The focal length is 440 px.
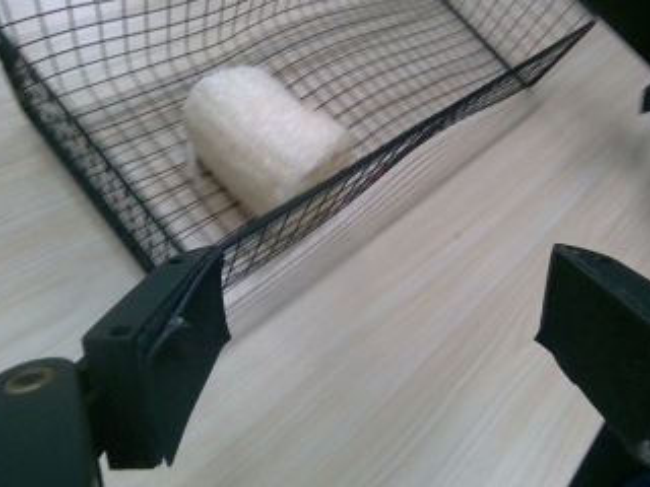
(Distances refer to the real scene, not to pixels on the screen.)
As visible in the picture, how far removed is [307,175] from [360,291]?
0.284 ft

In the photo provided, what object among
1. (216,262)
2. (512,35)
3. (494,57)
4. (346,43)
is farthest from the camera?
(512,35)

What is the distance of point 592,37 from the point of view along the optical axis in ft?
1.575

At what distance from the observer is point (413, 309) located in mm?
268

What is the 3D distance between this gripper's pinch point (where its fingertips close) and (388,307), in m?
0.155

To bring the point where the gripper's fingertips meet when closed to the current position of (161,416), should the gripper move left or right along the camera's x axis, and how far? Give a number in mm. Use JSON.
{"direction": "left", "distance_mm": 39}

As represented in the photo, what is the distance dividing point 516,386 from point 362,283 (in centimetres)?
11.7

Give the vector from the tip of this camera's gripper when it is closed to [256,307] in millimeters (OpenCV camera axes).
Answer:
(-50, 27, 125)

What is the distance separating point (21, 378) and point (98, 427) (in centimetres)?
1.3

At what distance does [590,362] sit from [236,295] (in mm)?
186

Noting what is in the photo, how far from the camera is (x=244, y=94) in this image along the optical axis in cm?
22.1

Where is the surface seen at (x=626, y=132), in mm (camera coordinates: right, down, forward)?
(300, -110, 424)

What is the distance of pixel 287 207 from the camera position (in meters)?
0.171

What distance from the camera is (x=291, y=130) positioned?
0.212m

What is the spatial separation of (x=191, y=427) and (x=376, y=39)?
12.35 inches

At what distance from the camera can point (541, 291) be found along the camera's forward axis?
1.004 feet

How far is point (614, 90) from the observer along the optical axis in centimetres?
44.9

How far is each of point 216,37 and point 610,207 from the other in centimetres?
34.5

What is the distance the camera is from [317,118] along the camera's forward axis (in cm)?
22.0

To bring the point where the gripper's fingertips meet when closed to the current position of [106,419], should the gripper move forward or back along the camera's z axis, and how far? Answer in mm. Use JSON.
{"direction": "back", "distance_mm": 47}

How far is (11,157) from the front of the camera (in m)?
0.231

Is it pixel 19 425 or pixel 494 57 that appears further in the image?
pixel 494 57

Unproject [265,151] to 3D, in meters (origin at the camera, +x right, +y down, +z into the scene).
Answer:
(-0.028, -0.044, 0.211)

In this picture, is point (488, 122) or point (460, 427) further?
point (488, 122)

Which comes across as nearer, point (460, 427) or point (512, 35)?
point (460, 427)

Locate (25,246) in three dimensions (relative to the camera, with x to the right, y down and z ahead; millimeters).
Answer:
(-144, 1, 216)

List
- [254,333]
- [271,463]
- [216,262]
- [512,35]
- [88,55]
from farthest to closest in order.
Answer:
[512,35], [88,55], [254,333], [271,463], [216,262]
